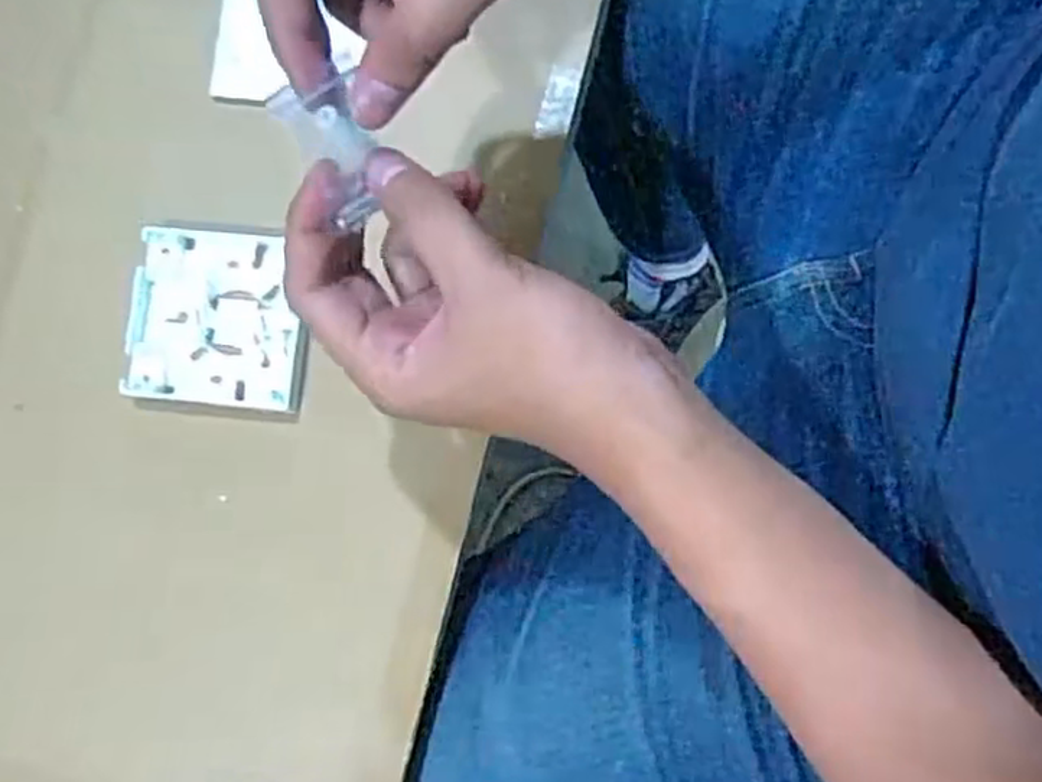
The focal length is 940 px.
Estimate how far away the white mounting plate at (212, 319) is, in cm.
48.5
